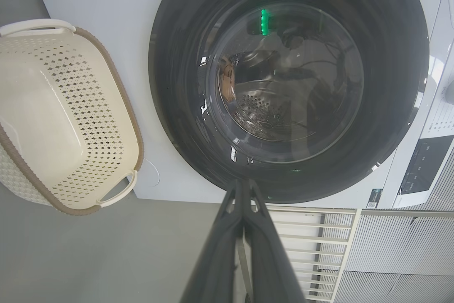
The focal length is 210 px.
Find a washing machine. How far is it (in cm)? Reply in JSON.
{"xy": [304, 95], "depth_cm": 39.4}
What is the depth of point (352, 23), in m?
0.306
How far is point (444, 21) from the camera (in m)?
0.293
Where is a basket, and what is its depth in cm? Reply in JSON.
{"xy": [62, 150], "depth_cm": 40.9}
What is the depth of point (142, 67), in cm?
38.6
